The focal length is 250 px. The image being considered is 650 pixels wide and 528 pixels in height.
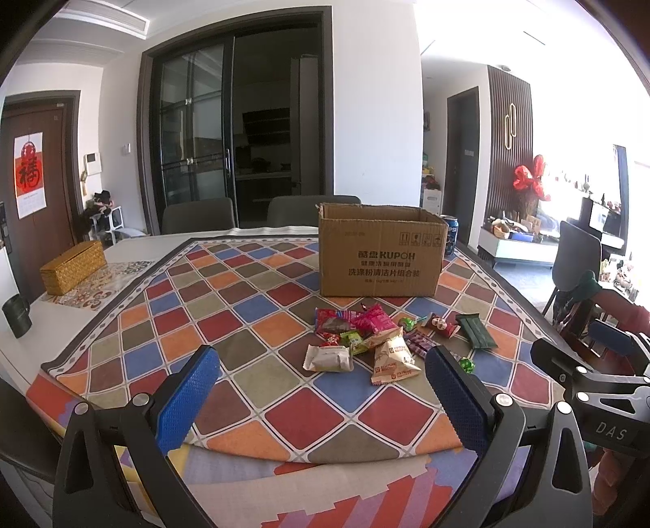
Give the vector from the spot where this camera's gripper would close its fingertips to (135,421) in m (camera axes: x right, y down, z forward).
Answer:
(-0.055, 0.008, -0.082)

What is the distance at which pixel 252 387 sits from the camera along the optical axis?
0.923 ft

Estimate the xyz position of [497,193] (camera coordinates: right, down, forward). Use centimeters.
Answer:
(193.0, -90.3, 214.2)

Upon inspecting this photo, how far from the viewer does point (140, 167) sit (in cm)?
148.0

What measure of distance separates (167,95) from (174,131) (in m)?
0.347

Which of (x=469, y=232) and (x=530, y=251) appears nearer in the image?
(x=530, y=251)

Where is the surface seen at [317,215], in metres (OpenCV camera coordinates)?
(-0.017, -0.233, 0.937)

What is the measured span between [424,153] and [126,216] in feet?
14.607

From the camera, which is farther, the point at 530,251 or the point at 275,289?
the point at 530,251

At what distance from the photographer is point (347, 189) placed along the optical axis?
1.562 m

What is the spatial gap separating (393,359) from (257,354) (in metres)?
0.187

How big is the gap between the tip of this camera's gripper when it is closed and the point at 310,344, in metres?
0.237

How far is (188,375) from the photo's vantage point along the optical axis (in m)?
0.078

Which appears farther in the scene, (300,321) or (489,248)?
(489,248)

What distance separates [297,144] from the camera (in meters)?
1.648

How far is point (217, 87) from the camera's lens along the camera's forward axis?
1323 millimetres

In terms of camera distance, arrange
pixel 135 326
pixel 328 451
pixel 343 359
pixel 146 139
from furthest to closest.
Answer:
pixel 146 139, pixel 135 326, pixel 343 359, pixel 328 451

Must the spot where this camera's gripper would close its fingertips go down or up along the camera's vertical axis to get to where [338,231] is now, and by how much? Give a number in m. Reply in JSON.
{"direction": "up", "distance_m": 0.109}

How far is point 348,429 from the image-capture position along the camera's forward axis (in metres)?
0.228

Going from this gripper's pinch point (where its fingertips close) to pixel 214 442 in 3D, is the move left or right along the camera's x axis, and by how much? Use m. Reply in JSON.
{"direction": "left", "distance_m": 0.113}

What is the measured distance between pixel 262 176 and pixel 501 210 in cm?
313.8

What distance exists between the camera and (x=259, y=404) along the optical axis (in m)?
0.259

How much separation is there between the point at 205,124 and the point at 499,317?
6.631 ft

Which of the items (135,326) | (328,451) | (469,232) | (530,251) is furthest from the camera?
(469,232)

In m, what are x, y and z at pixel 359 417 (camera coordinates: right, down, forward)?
(0.042, 0.156, 0.243)

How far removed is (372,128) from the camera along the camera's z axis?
1371 millimetres

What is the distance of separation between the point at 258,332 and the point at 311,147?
1.562 meters
